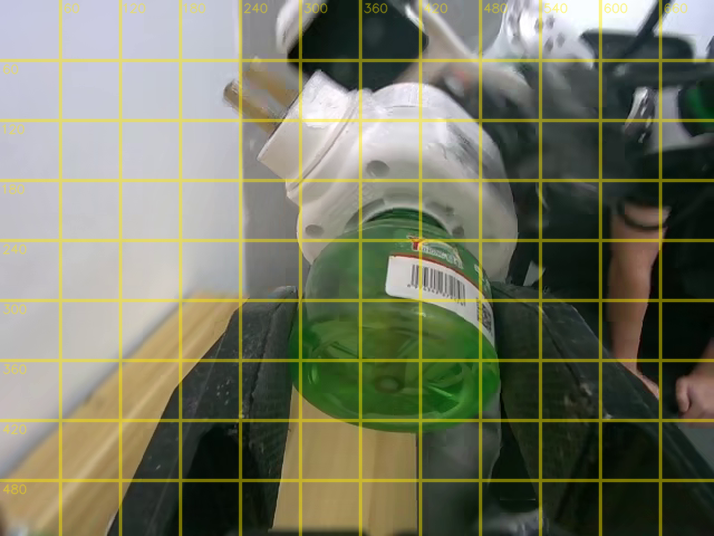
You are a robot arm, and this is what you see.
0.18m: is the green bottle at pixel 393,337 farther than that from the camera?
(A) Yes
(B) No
B
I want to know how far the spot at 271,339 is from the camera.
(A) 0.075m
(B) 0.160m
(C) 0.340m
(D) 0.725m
A
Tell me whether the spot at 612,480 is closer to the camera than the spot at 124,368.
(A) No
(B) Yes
B
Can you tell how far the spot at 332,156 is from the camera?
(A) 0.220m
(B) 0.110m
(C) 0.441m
B
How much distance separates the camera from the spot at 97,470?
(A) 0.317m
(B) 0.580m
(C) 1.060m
A
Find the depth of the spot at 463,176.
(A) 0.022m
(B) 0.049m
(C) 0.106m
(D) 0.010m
C
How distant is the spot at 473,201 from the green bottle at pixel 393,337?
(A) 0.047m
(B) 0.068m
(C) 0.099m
A
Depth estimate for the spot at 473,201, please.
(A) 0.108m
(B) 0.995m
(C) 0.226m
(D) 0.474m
A
